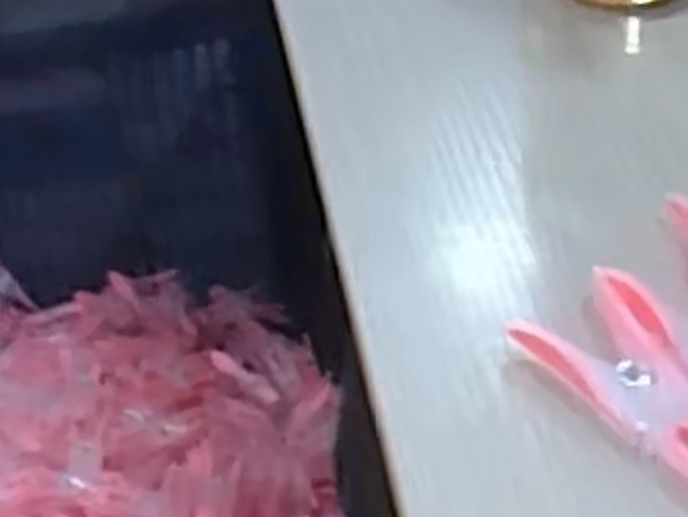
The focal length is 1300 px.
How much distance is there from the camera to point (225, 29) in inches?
43.82

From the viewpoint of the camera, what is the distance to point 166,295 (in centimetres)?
124.2

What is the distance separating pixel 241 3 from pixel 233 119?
0.12 meters

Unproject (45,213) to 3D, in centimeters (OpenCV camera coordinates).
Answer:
(-26.6, -4.1, 121.2)

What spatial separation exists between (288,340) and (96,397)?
0.808ft

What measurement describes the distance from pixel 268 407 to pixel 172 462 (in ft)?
0.38

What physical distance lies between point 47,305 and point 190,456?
35.9 cm

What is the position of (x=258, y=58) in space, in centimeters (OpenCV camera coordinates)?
(-7.3, -17.3, 113.5)

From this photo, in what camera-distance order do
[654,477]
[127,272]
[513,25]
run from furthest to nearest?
[127,272]
[513,25]
[654,477]

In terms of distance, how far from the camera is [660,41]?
472 millimetres

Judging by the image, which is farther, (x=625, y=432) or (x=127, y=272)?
(x=127, y=272)

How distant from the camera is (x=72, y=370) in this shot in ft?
3.51

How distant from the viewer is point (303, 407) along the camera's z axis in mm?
1059

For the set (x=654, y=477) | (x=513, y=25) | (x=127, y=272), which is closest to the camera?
(x=654, y=477)

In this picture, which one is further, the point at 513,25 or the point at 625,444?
the point at 513,25

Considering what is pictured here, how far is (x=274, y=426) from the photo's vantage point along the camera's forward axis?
1.03 meters

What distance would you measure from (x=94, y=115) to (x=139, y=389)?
0.25 meters

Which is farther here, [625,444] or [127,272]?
[127,272]

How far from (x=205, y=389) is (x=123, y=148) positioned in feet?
0.81

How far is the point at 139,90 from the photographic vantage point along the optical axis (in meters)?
1.14

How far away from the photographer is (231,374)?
42.29 inches

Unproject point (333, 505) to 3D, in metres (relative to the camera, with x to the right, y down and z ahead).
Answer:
(-0.006, 0.176, 0.945)

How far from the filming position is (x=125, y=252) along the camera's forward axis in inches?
49.16
